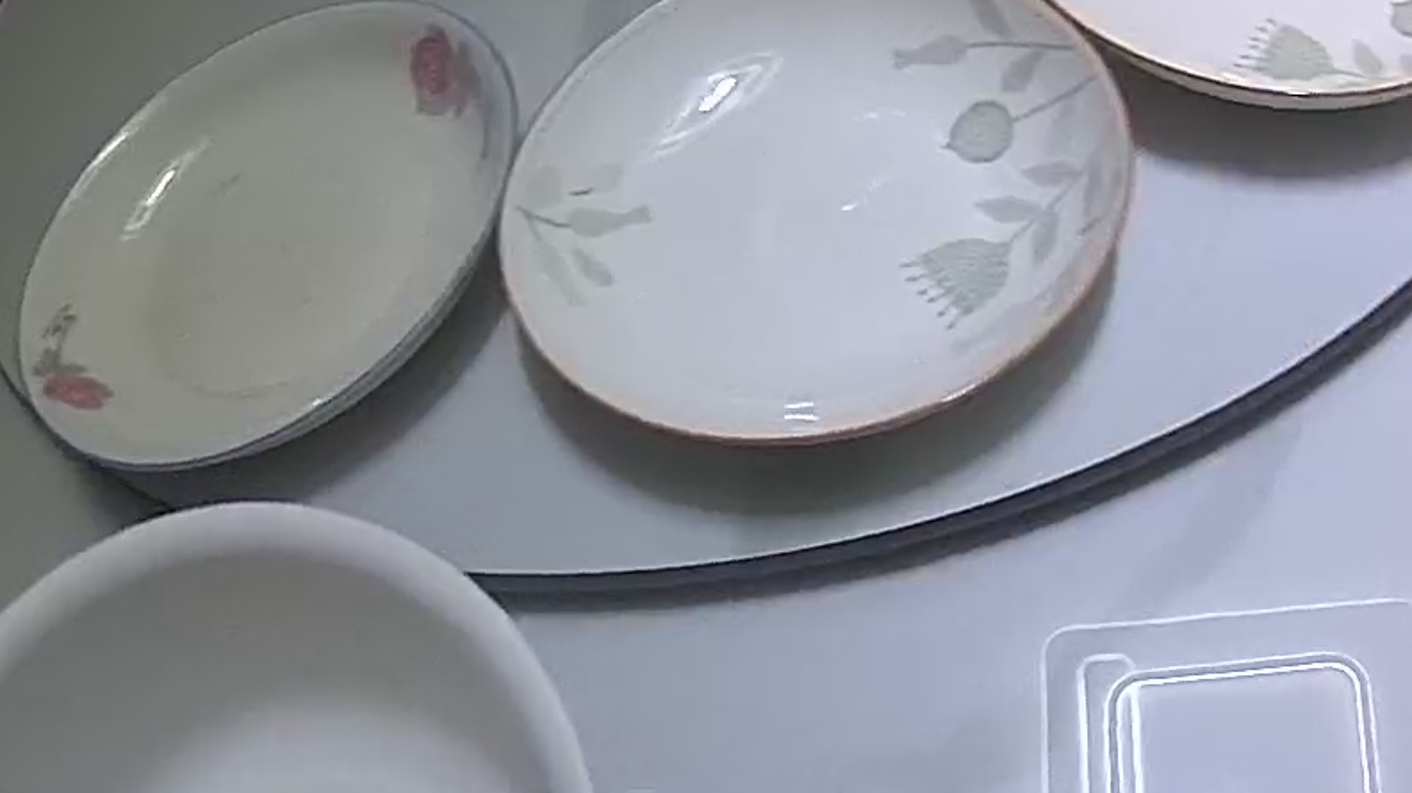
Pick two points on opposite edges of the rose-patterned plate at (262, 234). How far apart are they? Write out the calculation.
Actual size ≈ 20.1 cm
Edge pixels: (54, 433), (485, 41)
Size in pixels = √((485 - 54)² + (433 - 41)²) = 583 px
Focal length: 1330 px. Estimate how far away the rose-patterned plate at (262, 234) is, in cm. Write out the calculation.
Distance from the camera = focal length · actual size / size in pixels = 1330 · 20.1 / 583 = 45.9 cm
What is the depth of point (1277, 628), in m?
0.309
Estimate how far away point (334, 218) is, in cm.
46.5
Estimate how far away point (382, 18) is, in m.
0.469
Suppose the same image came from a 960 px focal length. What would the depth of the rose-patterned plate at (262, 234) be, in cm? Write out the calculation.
Distance from the camera = focal length · actual size / size in pixels = 960 · 20.1 / 583 = 33.1 cm
